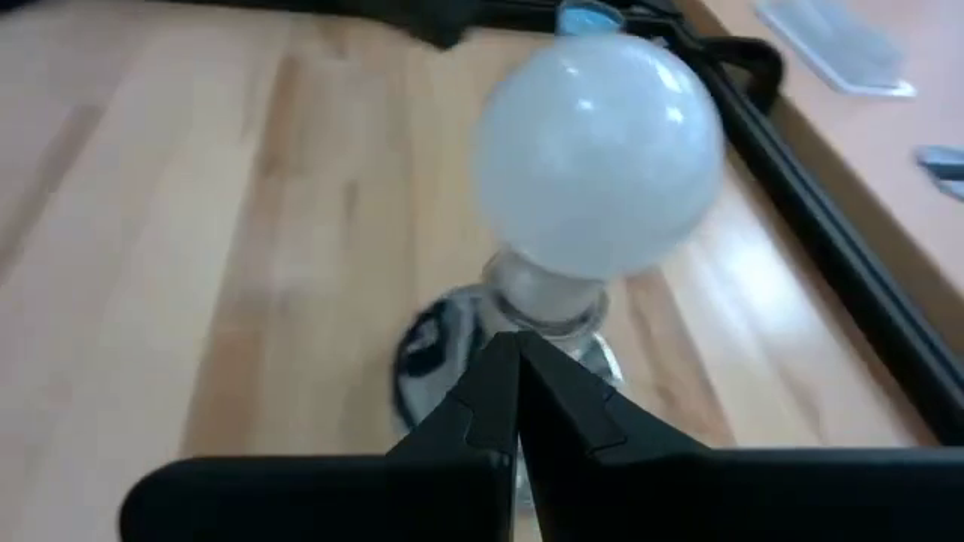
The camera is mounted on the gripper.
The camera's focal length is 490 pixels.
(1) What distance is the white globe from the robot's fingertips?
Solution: roughly 4.5 centimetres
